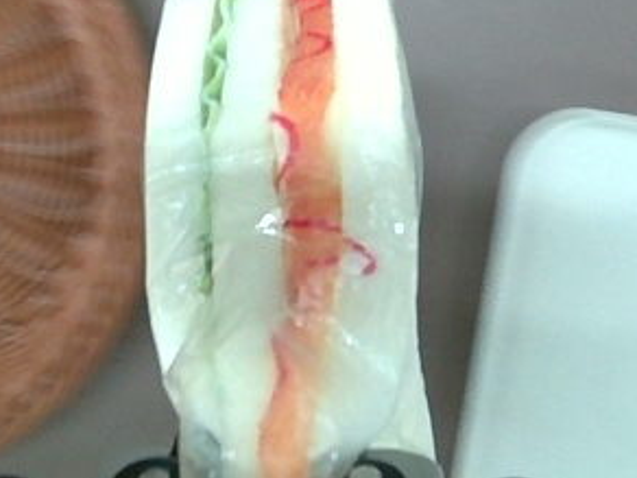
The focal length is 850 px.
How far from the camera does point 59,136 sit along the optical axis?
1.261ft

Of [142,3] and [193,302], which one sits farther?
[142,3]

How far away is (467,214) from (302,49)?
244 mm

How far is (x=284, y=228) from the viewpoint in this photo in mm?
149

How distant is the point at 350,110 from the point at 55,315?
264 mm

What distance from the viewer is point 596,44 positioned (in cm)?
37.6

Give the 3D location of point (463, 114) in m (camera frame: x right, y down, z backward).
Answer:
(0.067, -0.058, -0.387)

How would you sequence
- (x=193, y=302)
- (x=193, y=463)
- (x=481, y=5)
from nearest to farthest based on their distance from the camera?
(x=193, y=463) < (x=193, y=302) < (x=481, y=5)

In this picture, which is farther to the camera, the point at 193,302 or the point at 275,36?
the point at 275,36

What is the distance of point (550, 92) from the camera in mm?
382

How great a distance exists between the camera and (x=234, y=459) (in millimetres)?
132

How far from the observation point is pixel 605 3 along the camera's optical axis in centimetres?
37.2

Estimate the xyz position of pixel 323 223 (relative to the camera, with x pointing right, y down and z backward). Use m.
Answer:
(0.001, -0.003, -0.148)

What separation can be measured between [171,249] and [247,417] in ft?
0.12

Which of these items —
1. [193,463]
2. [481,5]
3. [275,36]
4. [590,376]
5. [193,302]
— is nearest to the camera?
[193,463]

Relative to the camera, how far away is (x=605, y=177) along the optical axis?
0.39 metres

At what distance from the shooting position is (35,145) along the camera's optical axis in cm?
38.7

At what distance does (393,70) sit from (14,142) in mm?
275

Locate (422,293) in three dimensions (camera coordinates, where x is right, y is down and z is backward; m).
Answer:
(0.050, 0.025, -0.408)

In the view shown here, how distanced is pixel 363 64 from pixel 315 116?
0.57 inches

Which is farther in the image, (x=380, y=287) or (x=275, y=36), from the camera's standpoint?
(x=275, y=36)

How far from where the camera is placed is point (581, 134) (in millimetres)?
383

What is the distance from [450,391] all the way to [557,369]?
0.171ft
